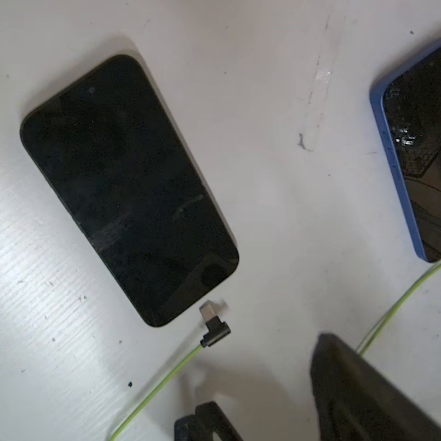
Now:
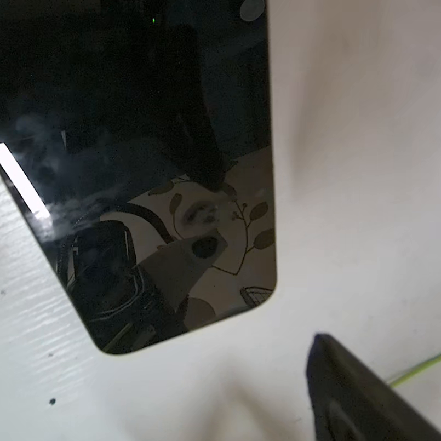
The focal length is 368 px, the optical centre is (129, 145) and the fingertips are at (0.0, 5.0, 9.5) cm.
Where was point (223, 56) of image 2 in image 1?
[153, 133]
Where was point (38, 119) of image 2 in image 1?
[85, 187]
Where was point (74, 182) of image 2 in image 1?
[107, 214]
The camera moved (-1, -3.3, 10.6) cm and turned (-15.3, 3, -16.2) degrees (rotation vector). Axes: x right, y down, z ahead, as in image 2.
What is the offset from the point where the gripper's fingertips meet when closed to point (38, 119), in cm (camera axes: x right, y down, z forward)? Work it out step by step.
Match in image 1: (85, 187)
Lens distortion: small, but non-square pixels can throw off triangulation
Estimated depth: about 9.3 cm
Right of the camera = (x - centre x) * depth / focal length = (38 - 129) * 9.3 / 368 = -2.3 cm
Down from the camera = (y - centre y) * depth / focal length = (119 - 145) * 9.3 / 368 = -0.7 cm
Offset = (right, down, depth) - fingertips = (-2.3, -0.7, 9.3) - (0.0, 5.0, 9.5) = (-2.3, -5.7, -0.2) cm
Between the fingers? no
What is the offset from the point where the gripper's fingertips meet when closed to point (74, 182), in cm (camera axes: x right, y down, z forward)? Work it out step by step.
Match in image 1: (107, 214)
Lens distortion: small, but non-square pixels can throw off triangulation
Estimated depth: about 10.4 cm
Right of the camera = (x - centre x) * depth / focal length = (74 - 129) * 10.4 / 368 = -1.6 cm
Down from the camera = (y - centre y) * depth / focal length = (182 - 145) * 10.4 / 368 = 1.0 cm
Offset = (right, down, depth) - fingertips = (-1.6, 1.0, 10.4) - (0.0, 5.0, 9.5) = (-1.6, -4.0, 0.9) cm
Between the fingers? no
